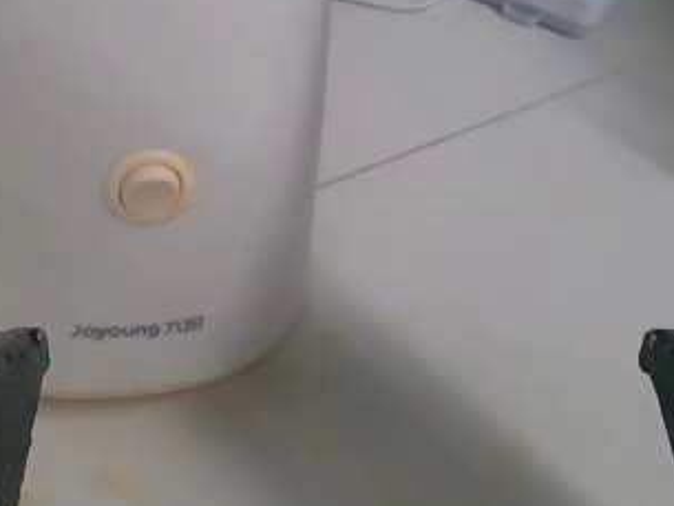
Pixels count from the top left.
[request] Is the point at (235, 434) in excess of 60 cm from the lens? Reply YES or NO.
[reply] NO
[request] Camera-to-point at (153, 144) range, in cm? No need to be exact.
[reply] 22
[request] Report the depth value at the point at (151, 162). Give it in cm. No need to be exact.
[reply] 22
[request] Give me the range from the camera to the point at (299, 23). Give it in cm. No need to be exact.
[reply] 23
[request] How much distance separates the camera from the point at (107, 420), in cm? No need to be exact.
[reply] 24
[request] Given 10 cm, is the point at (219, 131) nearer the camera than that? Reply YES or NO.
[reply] NO
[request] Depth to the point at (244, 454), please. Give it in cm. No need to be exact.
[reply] 24
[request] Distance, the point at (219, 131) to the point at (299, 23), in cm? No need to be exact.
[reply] 4
